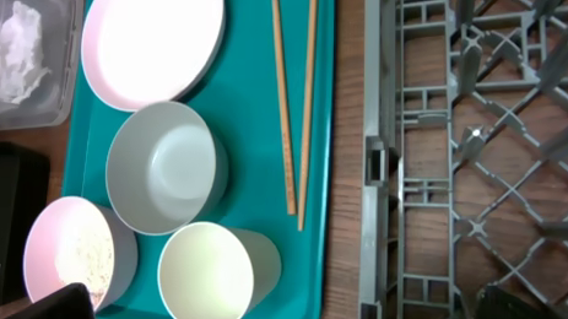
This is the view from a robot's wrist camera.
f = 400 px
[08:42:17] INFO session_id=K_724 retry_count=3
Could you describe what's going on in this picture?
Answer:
A teal tray on a wooden surface holds a pale plate, a few bowls or cups, and a pair of wooden chopsticks. To the right is a grey plastic rack or crate with an open lattice, and a clear container with something white and crumpled sits at the upper left.
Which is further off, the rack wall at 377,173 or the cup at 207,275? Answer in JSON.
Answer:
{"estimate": "cup"}
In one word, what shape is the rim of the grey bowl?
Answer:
Round
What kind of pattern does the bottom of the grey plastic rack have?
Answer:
A diamond-shaped lattice
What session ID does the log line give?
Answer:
The session ID is K_724.
